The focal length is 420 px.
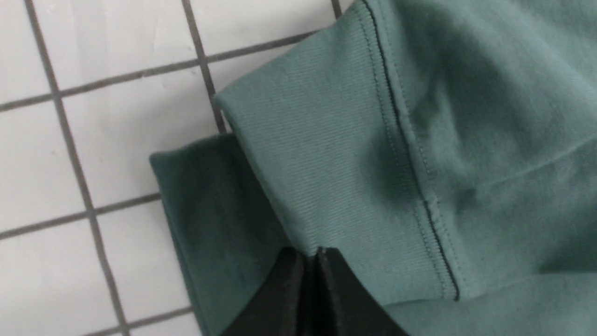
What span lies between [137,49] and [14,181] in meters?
0.06

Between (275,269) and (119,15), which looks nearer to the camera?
(275,269)

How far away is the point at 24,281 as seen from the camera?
0.13 meters

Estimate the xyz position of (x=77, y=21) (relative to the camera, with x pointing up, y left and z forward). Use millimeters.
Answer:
(48, 70, 133)

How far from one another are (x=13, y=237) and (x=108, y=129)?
45 mm

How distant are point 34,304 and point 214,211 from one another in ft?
0.21

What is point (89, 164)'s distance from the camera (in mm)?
134

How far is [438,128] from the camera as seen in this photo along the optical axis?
0.14m

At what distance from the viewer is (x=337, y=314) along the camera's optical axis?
8.1cm

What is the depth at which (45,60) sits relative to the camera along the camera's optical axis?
0.13 metres

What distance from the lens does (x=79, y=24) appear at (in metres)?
0.13

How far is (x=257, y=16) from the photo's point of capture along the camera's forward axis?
0.14 m

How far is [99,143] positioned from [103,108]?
0.01 m

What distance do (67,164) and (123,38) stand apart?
44mm

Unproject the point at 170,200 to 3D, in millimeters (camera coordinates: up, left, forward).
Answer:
(-9, 43, 138)

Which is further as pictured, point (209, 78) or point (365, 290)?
point (209, 78)

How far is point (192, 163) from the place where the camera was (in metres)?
0.14

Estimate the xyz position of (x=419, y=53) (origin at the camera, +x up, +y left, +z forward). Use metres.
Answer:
(0.039, -0.039, 0.139)

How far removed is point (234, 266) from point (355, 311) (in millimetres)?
67

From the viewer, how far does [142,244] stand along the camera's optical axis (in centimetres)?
13.7

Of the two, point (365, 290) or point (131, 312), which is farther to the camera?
point (131, 312)
